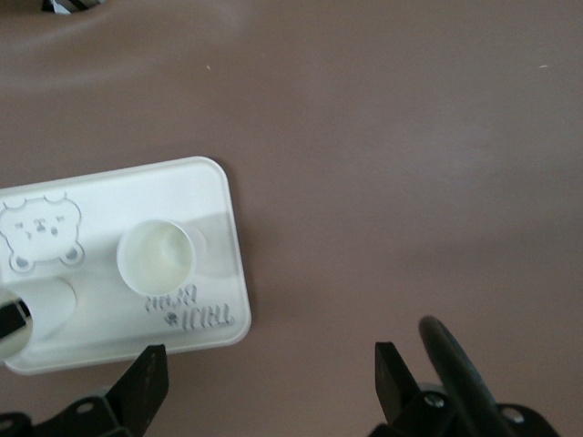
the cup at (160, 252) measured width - 0.090 m
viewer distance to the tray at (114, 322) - 0.422 m
